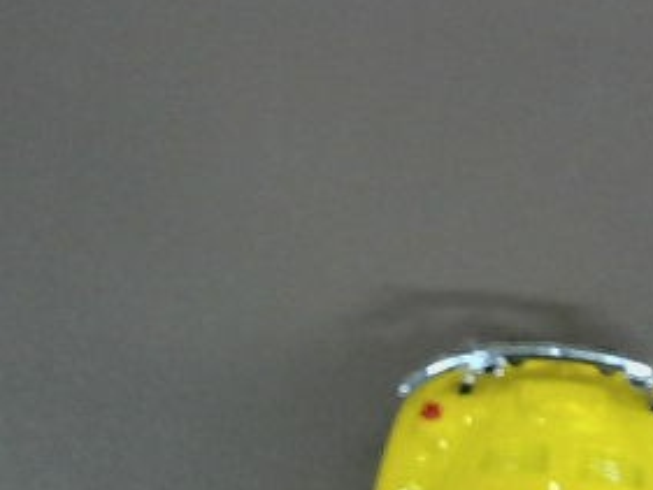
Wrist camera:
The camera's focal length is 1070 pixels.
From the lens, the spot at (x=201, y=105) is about 16 centimetres away.
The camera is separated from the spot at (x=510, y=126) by 16 centimetres.
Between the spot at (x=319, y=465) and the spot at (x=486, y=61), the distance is 6 centimetres.
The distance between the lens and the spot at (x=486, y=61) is 16 centimetres.
